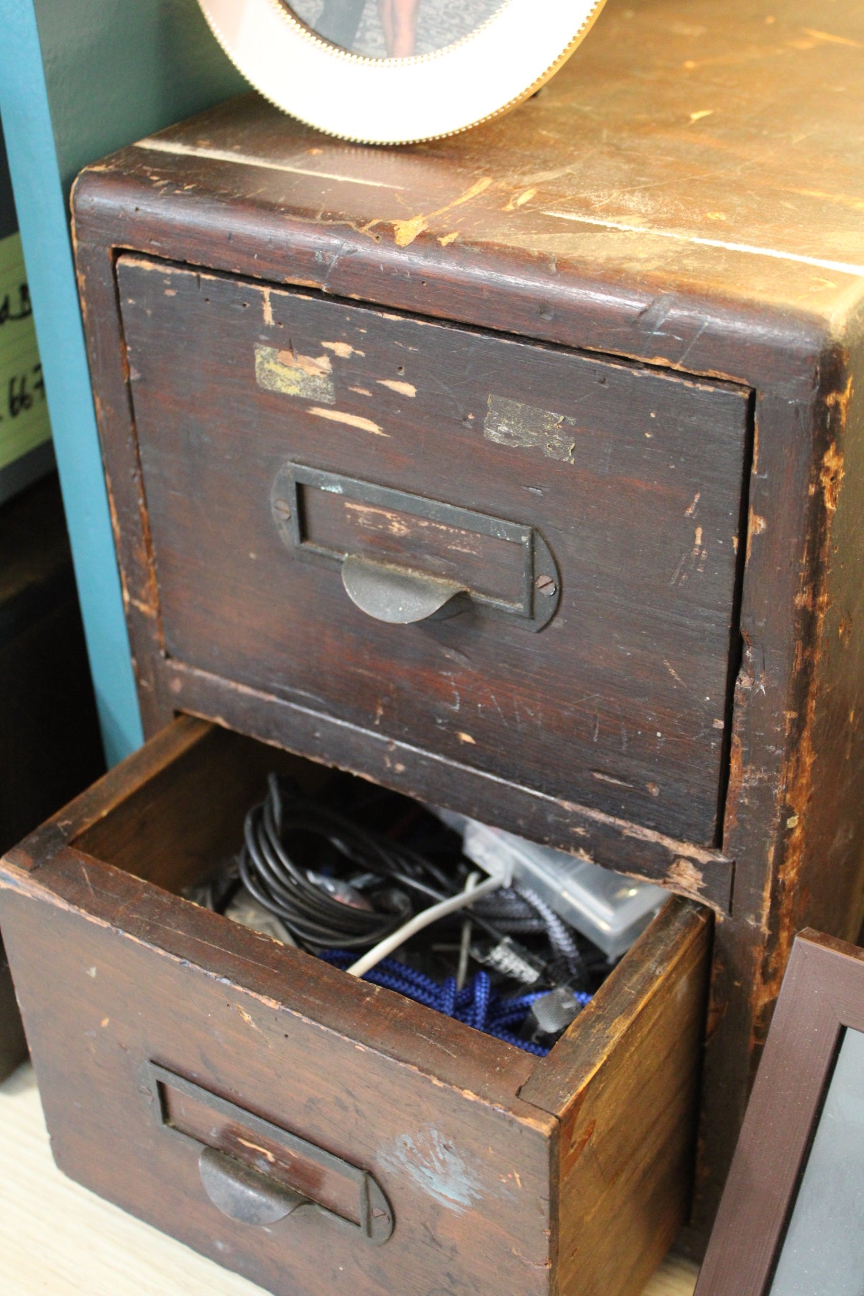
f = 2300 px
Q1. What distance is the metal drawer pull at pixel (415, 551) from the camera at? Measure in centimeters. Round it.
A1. The z-distance from the camera to the metal drawer pull at pixel (415, 551) is 76 cm.

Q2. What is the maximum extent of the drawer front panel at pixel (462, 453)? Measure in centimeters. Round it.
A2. The longest measurement of the drawer front panel at pixel (462, 453) is around 22 cm.

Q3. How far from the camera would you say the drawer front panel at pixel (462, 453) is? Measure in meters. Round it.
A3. Looking through the camera, the drawer front panel at pixel (462, 453) is about 0.73 m away.

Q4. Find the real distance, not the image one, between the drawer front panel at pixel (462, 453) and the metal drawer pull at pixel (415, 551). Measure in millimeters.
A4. The drawer front panel at pixel (462, 453) and the metal drawer pull at pixel (415, 551) sit about 43 mm from each other.

